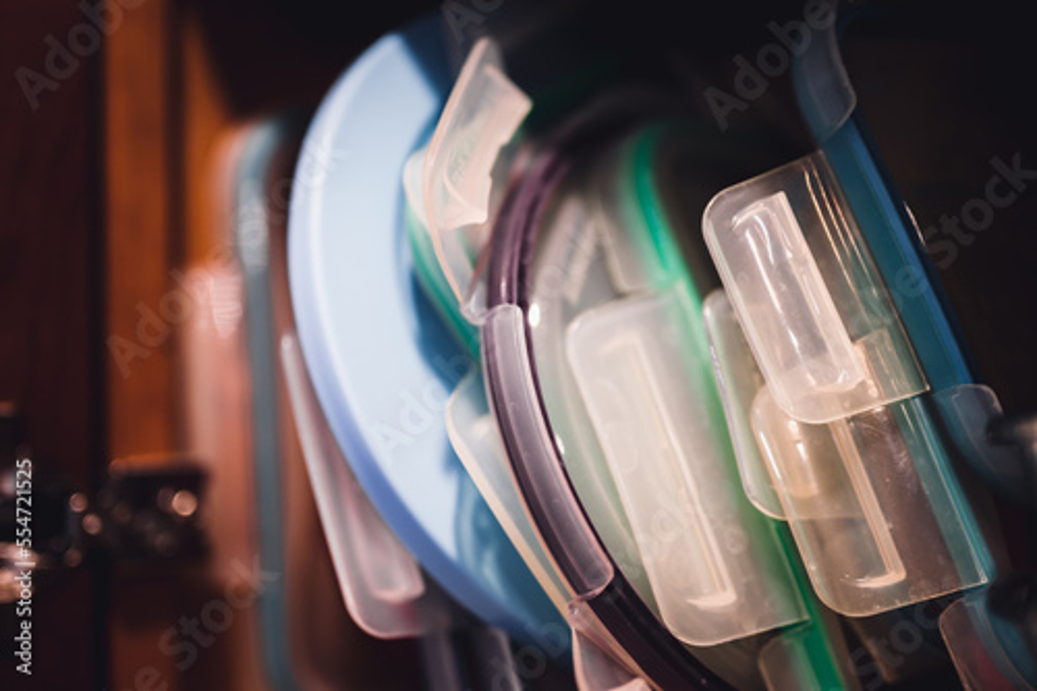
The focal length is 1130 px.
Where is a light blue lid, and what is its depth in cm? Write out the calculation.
Pixel: (395, 326)
Endpoints: (345, 77), (494, 625)
Span in the image = √((494 - 345)² + (625 - 77)²) = 568 px
Actual span ≈ 14.0 cm
Depth = focal length × actual span / span in the image = 1130 × 14.0 / 568 = 27.9 cm
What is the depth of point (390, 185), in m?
0.298
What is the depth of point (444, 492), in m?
0.274
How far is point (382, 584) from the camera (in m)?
0.285
